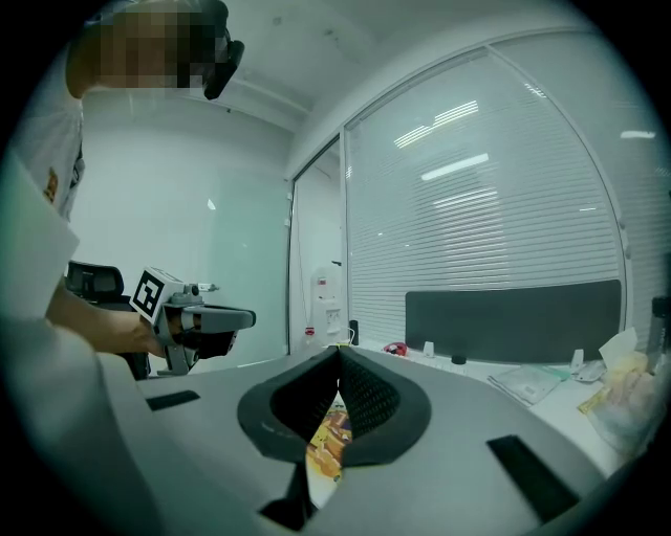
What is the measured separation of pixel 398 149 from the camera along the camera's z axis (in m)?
0.730

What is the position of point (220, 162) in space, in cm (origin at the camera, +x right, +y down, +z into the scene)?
(-130.0, -116.9, 132.9)

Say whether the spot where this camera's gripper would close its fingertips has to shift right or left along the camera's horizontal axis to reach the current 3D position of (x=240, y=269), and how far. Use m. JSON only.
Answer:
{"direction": "left", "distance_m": 0.949}

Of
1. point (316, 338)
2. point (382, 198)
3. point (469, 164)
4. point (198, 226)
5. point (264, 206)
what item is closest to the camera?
point (469, 164)

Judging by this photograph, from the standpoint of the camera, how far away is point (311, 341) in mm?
2026

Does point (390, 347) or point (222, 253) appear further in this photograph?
point (222, 253)

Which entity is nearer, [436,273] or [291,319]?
[436,273]

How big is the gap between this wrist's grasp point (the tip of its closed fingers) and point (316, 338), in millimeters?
2172

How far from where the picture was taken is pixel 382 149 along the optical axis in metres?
0.818

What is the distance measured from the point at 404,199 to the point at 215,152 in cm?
205.5

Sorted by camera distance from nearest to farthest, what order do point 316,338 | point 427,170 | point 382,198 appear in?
point 427,170, point 382,198, point 316,338

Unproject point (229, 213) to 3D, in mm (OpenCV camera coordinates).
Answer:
(-1107, -559, 1382)

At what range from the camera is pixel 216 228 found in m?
1.307

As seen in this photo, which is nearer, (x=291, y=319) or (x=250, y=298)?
(x=250, y=298)

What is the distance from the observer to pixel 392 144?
29.97 inches

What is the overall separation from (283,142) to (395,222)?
212.7 cm

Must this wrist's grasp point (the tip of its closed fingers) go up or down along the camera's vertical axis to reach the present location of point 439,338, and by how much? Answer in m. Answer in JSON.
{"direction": "down", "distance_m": 0.210}

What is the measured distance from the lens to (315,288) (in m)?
2.125

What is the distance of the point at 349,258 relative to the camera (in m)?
0.953

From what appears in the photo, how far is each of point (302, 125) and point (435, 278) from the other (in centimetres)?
250.0

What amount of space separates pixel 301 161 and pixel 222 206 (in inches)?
38.16

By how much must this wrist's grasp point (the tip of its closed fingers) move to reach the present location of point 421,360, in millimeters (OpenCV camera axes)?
(312, 285, 382)

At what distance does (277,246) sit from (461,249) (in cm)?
161.0

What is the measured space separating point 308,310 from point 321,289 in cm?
32.6

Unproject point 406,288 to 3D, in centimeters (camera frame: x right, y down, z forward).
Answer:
(30.4, 9.2, 67.0)

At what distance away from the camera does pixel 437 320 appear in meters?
0.516

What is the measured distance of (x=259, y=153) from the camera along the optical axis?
1.595 metres
